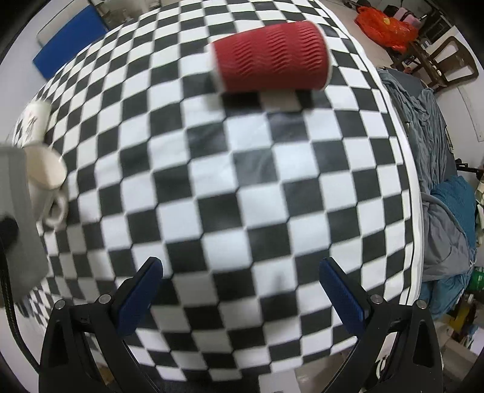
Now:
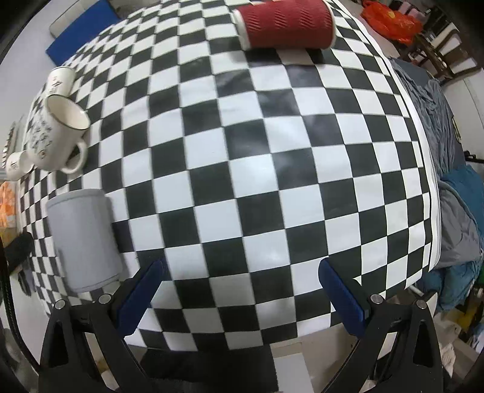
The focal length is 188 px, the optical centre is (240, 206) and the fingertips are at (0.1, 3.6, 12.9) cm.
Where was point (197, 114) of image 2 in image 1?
[168, 181]
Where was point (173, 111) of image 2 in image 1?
[144, 173]
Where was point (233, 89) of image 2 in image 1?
[206, 149]
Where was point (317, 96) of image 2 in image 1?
[301, 154]
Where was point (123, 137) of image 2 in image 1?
[99, 196]
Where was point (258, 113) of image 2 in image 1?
[232, 180]
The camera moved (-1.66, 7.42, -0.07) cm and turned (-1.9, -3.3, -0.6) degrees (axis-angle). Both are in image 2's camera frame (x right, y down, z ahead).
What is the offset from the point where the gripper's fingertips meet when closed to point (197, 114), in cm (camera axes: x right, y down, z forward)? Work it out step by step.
Same point in image 1: (168, 181)
Lens distortion: too large to triangulate
Depth by eye ~ 20.3 cm
Right of the camera ~ -5.1 cm
Down from the camera ~ -11.0 cm
Offset = (right, down, depth) - fingertips = (-5.1, -11.0, 20.3) - (0.1, 3.6, 12.9) = (-5.2, -14.6, 7.4) cm
Would the fingertips close on that exact spot? no
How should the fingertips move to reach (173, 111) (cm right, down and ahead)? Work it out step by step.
Same point in image 1: (144, 173)
Lens distortion: too large to triangulate
Depth by eye ~ 20.5 cm
Right of the camera ~ -8.5 cm
Down from the camera ~ -12.0 cm
Offset = (right, down, depth) - fingertips = (-8.5, -12.0, 20.5) - (0.1, 3.6, 12.9) = (-8.6, -15.6, 7.6) cm
Would the fingertips close on that exact spot? no
